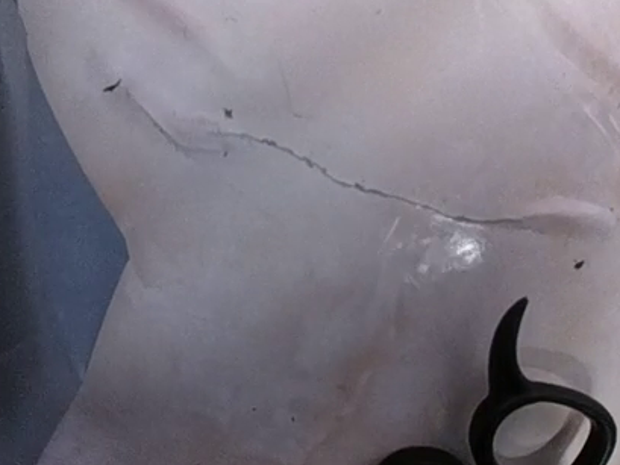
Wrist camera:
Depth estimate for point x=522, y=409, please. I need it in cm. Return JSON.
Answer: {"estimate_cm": 9.3}
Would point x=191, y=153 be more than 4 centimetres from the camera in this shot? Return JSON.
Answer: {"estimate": true}
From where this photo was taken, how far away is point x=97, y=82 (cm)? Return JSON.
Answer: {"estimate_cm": 7.6}
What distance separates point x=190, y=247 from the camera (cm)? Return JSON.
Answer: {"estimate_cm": 8.2}
